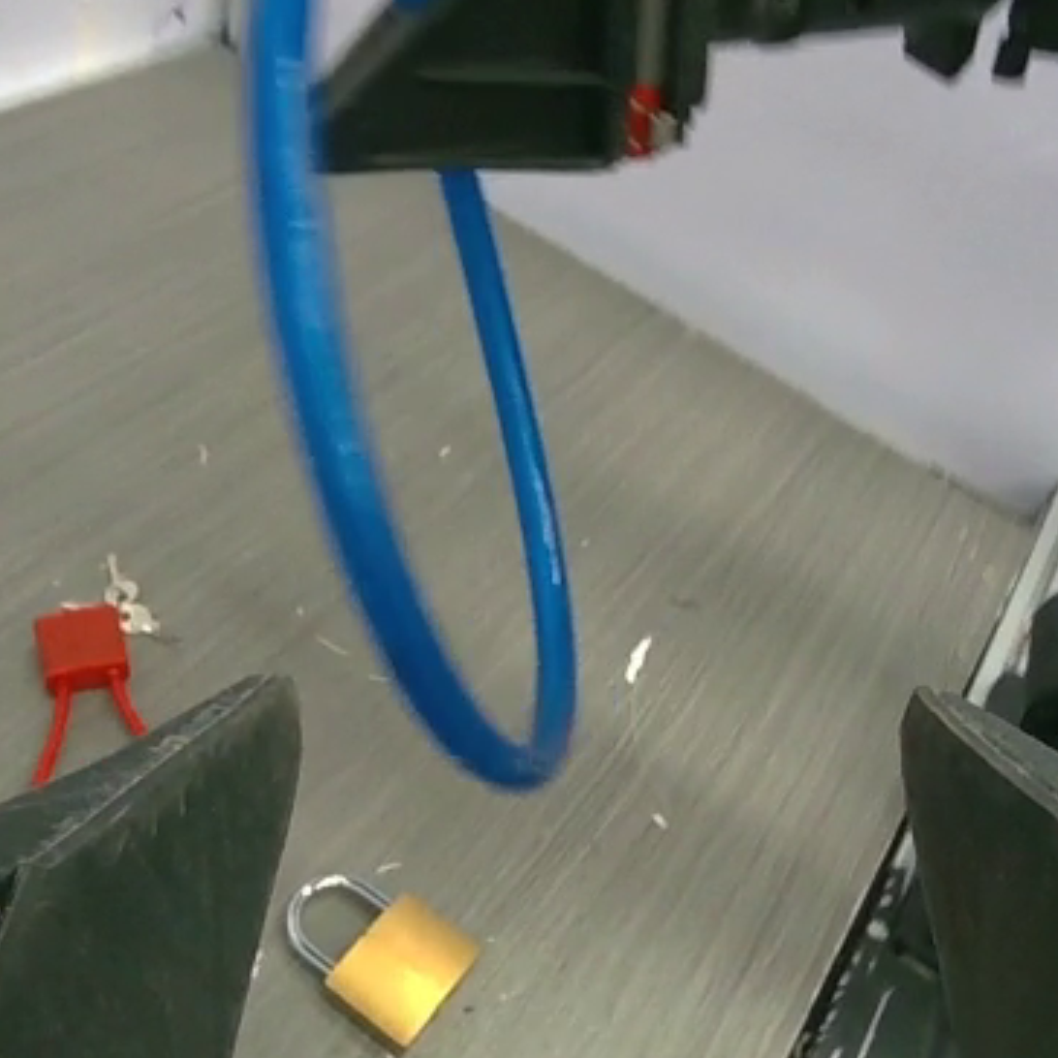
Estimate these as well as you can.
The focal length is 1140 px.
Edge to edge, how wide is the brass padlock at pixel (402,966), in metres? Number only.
0.045
